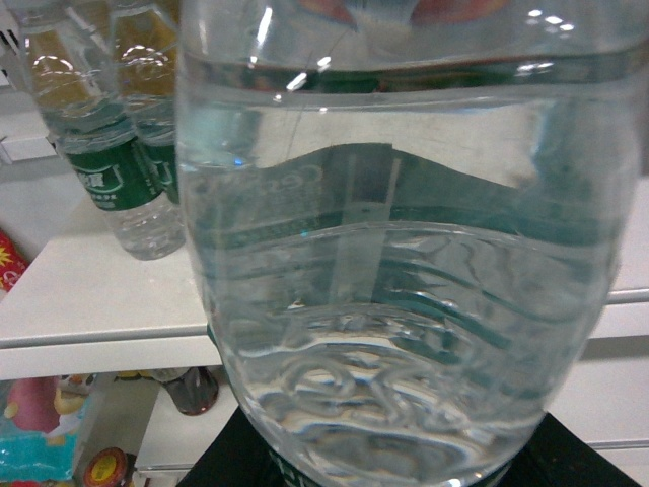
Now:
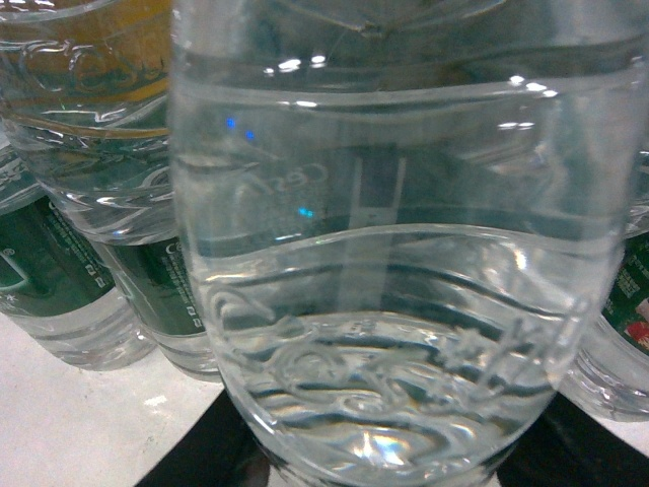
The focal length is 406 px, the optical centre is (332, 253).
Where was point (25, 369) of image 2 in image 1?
[110, 265]
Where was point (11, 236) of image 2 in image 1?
[119, 156]
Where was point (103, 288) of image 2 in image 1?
[155, 194]
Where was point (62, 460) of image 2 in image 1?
[139, 294]
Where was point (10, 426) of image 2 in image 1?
[108, 287]
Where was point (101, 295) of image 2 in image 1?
[154, 198]
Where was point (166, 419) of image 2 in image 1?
[192, 271]
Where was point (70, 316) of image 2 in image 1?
[140, 209]
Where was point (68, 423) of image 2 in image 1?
[139, 281]
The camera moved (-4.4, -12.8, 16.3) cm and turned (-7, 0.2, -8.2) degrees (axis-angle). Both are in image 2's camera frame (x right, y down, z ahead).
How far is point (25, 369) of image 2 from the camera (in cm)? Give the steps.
Match in image 1: (110, 265)
Lens distortion: small
Corrected for the turn = (110, 265) rotated by (7, -0.2, 8.2) degrees = (110, 183)
Parallax in y = 183 − 369 = -186 px
Pixels from centre = 183 − 253 = -70 px
Depth = (focal length × move down − pixels from centre × move ahead) / parallax = (406 × (-12.8) − (-70) × 16.3) / (-186) = (-5196.8 − (-1141)) / (-186) = -4055.8 / (-186) = 21.8 cm
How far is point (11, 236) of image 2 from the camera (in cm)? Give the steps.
Match in image 1: (119, 156)
Lens distortion: small
Corrected for the turn = (119, 156) rotated by (7, -0.2, 8.2) degrees = (128, 70)
Parallax in y = 70 − 236 = -166 px
Pixels from centre = 70 − 253 = -183 px
Depth = (focal length × move down − pixels from centre × move ahead) / parallax = (406 × (-12.8) − (-183) × 16.3) / (-166) = (-5196.8 − (-2982.9)) / (-166) = -2213.9 / (-166) = 13.3 cm
